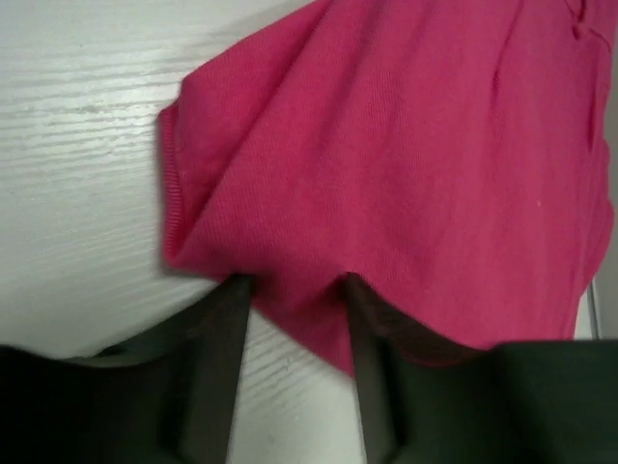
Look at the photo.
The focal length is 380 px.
So is the spot at pixel (x=45, y=228) further from the camera than 5.4 cm, would you say? Return JSON.
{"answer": true}

Compare the depth of the spot at pixel (x=133, y=158) and the spot at pixel (x=447, y=195). Which is farther? Return JSON.
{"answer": "spot at pixel (x=447, y=195)"}

In terms of depth, which comes first from the camera: the spot at pixel (x=296, y=212) or the spot at pixel (x=580, y=168)? Return JSON.
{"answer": "spot at pixel (x=296, y=212)"}

I need to know: is the spot at pixel (x=33, y=152) over 7 cm from the camera? Return JSON.
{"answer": true}

